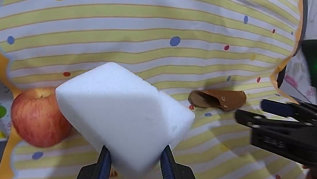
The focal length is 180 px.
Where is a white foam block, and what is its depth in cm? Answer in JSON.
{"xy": [122, 112], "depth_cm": 11.2}
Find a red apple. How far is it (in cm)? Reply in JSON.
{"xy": [37, 118], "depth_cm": 16.8}
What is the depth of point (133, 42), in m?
0.188
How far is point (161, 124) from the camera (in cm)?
11.0
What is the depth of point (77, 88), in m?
0.120
